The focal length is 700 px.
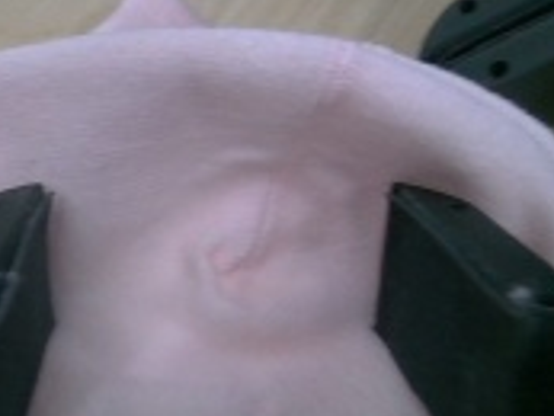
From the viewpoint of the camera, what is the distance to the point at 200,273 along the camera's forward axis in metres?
0.093

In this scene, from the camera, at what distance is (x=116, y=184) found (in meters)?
0.089

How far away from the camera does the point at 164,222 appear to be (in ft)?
0.302

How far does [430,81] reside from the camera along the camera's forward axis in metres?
0.088

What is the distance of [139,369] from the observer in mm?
89

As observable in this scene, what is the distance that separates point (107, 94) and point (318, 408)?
0.047 m

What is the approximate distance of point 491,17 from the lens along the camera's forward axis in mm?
124

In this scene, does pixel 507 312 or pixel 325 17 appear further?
pixel 325 17

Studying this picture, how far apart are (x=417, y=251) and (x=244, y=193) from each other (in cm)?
2.3

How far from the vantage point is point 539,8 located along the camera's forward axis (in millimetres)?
121

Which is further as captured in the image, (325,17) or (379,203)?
(325,17)

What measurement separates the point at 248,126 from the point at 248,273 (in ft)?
0.065

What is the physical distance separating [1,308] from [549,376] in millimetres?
55

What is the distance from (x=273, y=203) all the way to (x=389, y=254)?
0.053 feet

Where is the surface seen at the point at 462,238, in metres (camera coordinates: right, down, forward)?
(0.020, 0.003, 0.083)

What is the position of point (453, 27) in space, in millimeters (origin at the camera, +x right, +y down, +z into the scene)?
(30, -31, 127)

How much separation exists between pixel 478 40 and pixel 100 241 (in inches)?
2.94

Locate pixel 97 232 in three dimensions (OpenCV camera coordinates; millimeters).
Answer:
(-24, 3, 90)

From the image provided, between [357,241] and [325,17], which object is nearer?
[357,241]

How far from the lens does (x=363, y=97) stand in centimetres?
8.6

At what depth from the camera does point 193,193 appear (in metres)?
0.092

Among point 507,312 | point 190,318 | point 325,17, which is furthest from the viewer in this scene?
point 325,17

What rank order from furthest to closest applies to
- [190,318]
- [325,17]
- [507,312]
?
[325,17]
[190,318]
[507,312]
